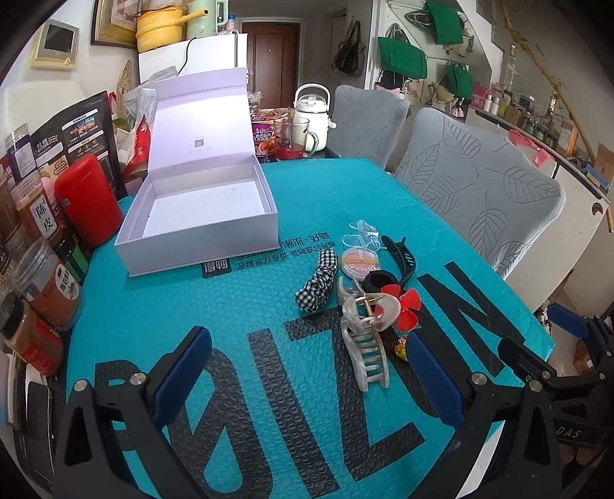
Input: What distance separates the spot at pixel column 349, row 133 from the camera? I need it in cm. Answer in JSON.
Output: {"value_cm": 84}
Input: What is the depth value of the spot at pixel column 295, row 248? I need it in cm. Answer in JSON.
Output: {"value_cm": 32}
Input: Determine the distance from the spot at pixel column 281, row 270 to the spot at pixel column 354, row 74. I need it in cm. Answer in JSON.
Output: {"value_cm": 226}
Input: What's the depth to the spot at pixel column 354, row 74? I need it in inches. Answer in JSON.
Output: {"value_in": 65}
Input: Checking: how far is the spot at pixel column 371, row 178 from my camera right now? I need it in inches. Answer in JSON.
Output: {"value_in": 19}
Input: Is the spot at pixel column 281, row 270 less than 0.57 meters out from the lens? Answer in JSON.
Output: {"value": true}
